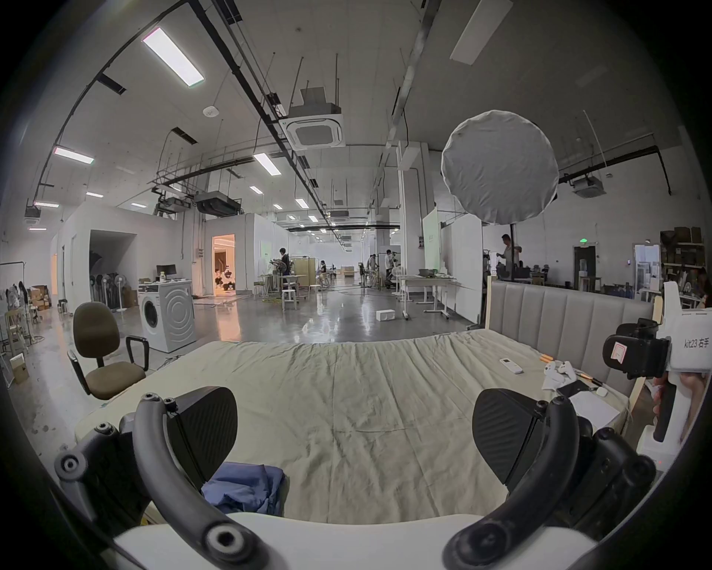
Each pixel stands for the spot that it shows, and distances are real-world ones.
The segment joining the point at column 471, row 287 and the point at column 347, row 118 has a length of 5.42 m.
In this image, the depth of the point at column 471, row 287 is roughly 3.07 m.
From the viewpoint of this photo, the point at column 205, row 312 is 4.29 m away.
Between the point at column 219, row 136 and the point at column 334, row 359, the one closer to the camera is the point at column 334, row 359.
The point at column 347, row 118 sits 4.74 m from the camera.
